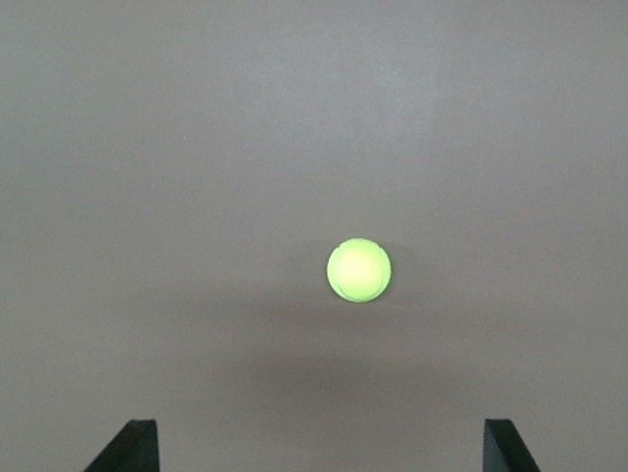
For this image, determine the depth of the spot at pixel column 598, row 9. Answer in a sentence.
It's about 55.1 centimeters away.
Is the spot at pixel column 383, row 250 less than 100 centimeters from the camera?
yep
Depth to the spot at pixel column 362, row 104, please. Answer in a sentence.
It's about 58.9 centimeters away.
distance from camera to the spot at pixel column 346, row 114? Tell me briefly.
59.3 centimeters.
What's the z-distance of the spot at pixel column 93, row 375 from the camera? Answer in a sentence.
It's 65.2 centimeters away.
